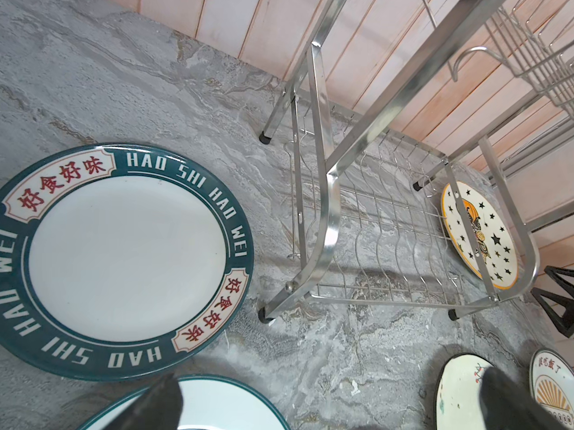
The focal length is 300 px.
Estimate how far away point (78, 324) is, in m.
0.227
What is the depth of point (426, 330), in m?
0.425
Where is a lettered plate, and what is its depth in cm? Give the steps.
Pixel: (110, 265)
Edge pixels: (109, 144), (109, 380)
Size in pixels = 380 - 144 = 236 px
Actual size ~ 19.0 cm
Depth = focal length * actual size / size in pixels = 300 * 19.0 / 236 = 24.2 cm
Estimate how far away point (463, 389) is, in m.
0.406
